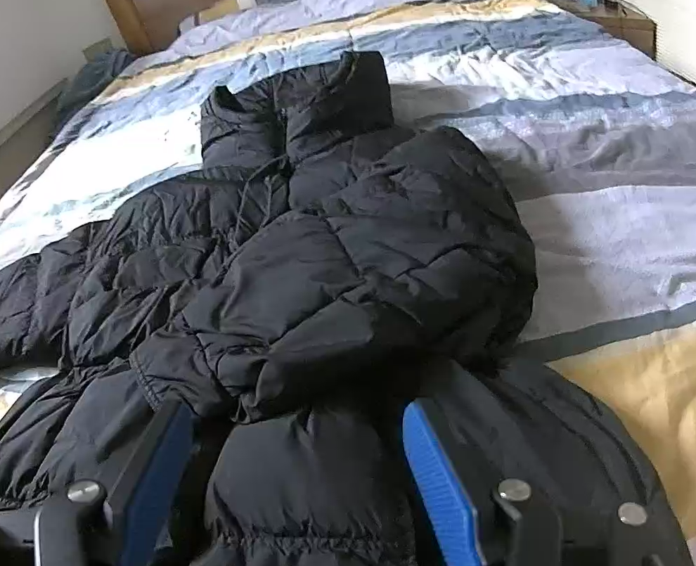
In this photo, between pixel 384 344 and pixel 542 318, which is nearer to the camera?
pixel 384 344

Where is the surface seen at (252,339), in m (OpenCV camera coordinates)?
(-0.068, 0.040, 0.300)

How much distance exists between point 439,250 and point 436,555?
0.650 ft

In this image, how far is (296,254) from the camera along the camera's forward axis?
32.7 centimetres

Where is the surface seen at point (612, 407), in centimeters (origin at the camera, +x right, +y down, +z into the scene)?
(20.6, 9.2, 27.7)

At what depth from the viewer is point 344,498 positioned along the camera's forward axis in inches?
8.22

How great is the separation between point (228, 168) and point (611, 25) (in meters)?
1.74

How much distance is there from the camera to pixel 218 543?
0.672ft

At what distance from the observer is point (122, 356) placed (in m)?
0.35

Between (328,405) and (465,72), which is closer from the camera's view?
(328,405)

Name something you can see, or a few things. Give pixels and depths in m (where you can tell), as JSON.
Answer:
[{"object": "black puffer jacket", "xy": [304, 256], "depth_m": 0.324}, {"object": "nightstand", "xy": [620, 17]}, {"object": "bed", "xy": [690, 214]}]

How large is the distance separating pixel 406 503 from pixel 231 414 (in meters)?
0.13

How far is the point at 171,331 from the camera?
33.4cm

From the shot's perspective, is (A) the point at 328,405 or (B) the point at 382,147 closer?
(A) the point at 328,405

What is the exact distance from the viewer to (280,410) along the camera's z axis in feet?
0.86

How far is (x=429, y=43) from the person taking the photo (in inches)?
35.95

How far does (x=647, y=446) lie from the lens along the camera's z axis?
248 mm

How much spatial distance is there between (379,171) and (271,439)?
0.25 meters
